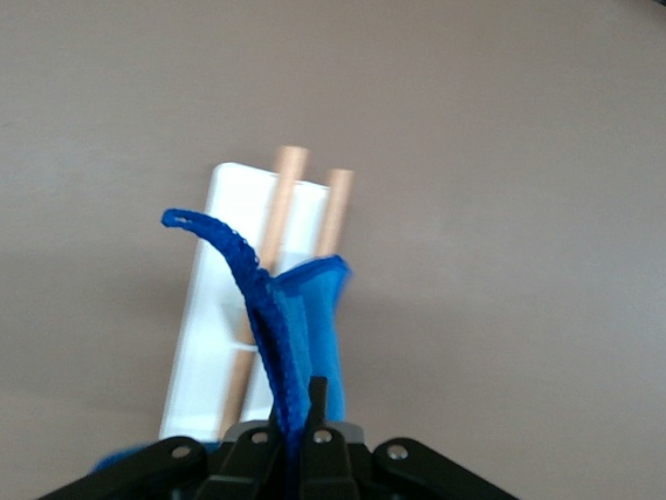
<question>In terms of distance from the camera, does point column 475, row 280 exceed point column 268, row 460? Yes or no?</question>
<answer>Yes</answer>
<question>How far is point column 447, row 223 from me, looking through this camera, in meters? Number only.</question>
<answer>0.458</answer>
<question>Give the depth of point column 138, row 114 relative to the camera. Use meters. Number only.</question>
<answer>0.367</answer>
